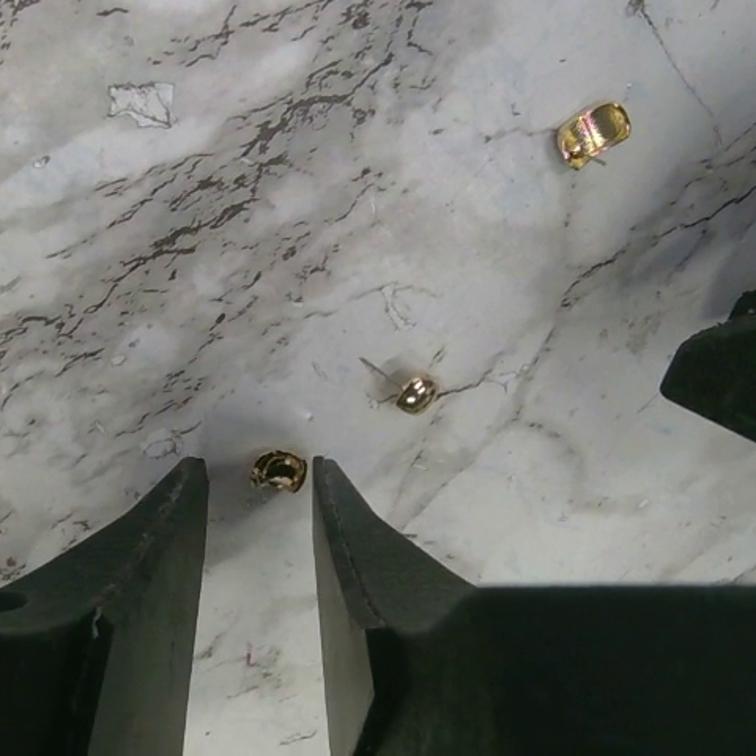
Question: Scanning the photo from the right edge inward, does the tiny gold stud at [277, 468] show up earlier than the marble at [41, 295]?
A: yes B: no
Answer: A: yes

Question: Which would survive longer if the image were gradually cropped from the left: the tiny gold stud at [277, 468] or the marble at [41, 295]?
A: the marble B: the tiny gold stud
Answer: B: the tiny gold stud

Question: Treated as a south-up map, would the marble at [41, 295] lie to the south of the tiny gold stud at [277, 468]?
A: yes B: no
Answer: A: yes

